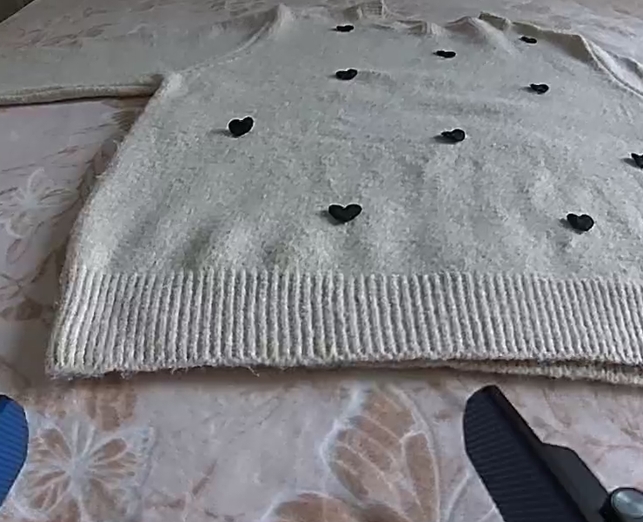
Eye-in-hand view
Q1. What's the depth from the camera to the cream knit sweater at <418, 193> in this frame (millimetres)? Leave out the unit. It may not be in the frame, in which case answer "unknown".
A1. 343

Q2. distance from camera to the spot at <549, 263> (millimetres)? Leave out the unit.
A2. 292

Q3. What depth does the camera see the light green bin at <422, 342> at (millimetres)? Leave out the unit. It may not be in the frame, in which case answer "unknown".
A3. unknown

